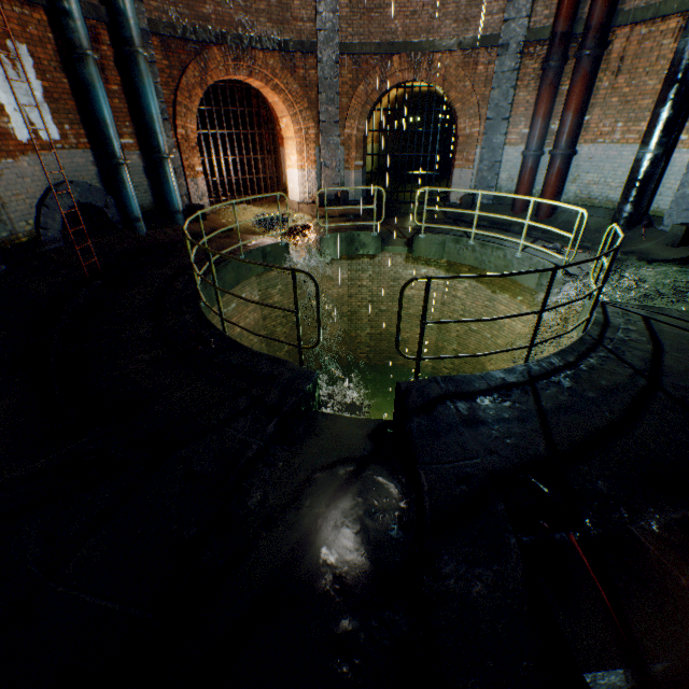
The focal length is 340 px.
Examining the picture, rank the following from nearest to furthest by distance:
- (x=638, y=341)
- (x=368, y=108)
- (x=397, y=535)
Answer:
(x=397, y=535) → (x=638, y=341) → (x=368, y=108)

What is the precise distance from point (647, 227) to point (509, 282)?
11.2ft

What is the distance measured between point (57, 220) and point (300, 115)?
7858 millimetres

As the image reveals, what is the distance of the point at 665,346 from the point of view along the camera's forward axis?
15.1ft

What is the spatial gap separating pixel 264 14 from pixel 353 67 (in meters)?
2.91

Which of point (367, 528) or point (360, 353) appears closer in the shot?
point (367, 528)

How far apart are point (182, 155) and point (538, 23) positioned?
10488 mm

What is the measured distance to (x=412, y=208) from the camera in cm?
1482

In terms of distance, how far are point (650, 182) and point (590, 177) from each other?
1724 millimetres

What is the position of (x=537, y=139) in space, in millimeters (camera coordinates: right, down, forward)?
(5587, -5930, 9961)

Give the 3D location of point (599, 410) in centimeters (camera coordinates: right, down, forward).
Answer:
(261, 68, 353)

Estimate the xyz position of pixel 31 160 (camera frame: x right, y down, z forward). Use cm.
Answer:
(-624, -366, 688)

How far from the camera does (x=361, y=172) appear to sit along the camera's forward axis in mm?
12695

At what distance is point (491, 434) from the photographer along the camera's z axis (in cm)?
326

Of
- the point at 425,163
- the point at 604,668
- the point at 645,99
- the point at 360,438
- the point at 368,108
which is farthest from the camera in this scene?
the point at 425,163

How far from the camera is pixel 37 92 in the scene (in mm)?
6871

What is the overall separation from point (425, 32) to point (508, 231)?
6.63 meters

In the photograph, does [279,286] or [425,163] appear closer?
[279,286]

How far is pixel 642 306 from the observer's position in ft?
19.2

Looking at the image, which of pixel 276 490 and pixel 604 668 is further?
pixel 276 490

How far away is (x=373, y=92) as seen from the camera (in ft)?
37.5

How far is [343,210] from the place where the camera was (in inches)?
489

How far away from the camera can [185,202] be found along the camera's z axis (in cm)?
1032
